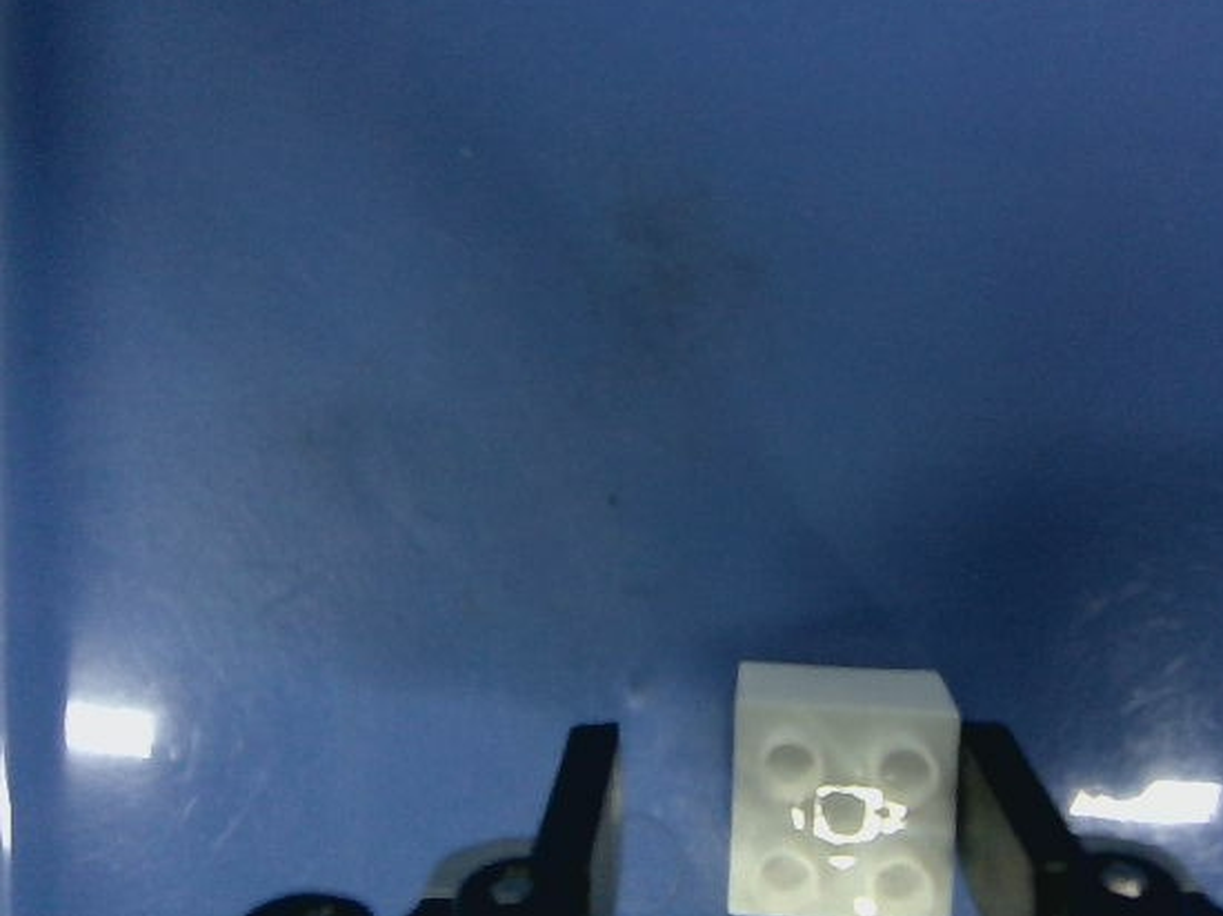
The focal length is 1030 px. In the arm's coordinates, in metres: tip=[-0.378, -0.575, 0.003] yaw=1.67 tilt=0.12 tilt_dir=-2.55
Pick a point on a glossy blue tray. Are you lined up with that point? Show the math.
Glossy blue tray: pixel (570, 292)
Where the gripper would land: (797, 771)
Error right in the picture ≈ -0.036 m
Error up in the picture ≈ 0.077 m
Picture right, in the arm's axes = (cos(yaw), sin(yaw)) = (cos(1.67), sin(1.67)) = (-0.099, 0.995)
Picture up, in the arm's axes = (-sin(yaw), cos(yaw)) = (-0.995, -0.099)
Move = error right × picture right + error up × picture up = -0.036 × (-0.099, 0.995) + 0.077 × (-0.995, -0.099) = (-0.073, -0.043) m
Goal = tip + move = (-0.378, -0.575) + (-0.073, -0.043) = (-0.451, -0.618) m
Length of the move = √((-0.073)² + (-0.043)²) = 0.085 m
Lined up (within 0.02 m)? 0.085 ≥ 0.02, so no
